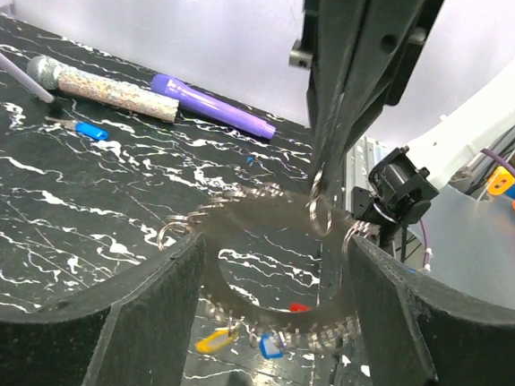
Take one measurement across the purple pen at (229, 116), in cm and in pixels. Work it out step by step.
True span: about 23.3 cm
Edges: (153, 80), (272, 137)
Apparent span = sqrt((272 - 153)^2 + (137 - 80)^2) = 132 px
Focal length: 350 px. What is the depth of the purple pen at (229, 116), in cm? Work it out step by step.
Distance = focal length * true span / apparent span = 350 * 23.3 / 132 = 61.8 cm
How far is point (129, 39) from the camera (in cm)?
71.1
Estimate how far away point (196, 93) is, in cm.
62.9
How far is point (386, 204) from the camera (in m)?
0.49
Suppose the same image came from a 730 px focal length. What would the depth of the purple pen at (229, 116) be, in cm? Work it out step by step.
Distance = focal length * true span / apparent span = 730 * 23.3 / 132 = 128.9 cm
